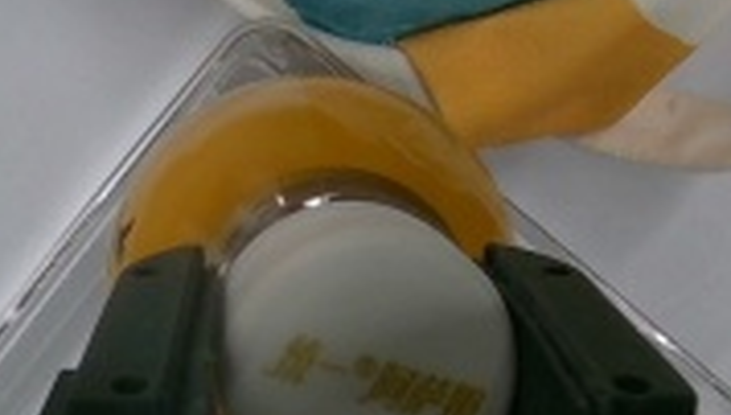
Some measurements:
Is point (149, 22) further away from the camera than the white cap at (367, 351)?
Yes.
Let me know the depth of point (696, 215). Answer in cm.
Approx. 27.6 cm.
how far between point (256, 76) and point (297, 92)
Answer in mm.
Approx. 126 mm.
